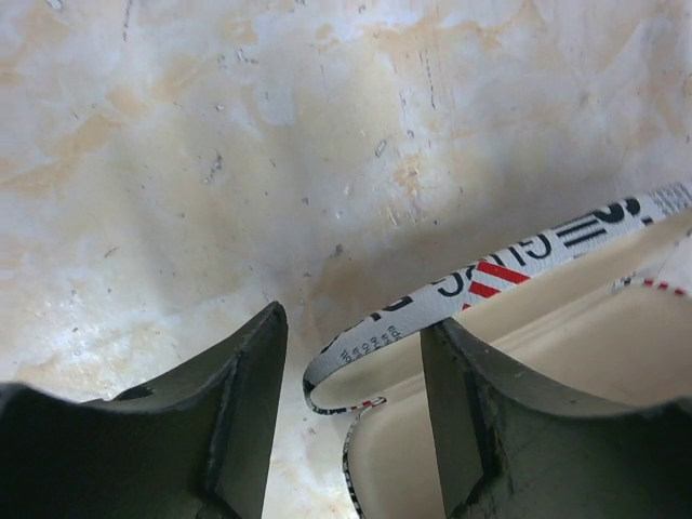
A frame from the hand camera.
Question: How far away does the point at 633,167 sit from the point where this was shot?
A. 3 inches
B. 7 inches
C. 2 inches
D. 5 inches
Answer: B. 7 inches

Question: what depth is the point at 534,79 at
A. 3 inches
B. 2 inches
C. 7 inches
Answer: C. 7 inches

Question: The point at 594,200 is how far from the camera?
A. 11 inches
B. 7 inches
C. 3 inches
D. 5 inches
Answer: B. 7 inches

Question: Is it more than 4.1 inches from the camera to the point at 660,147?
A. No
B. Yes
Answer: B. Yes

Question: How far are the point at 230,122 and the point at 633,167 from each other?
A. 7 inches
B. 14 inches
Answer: A. 7 inches

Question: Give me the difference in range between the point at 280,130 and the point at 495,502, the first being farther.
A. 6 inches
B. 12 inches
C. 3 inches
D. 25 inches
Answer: C. 3 inches

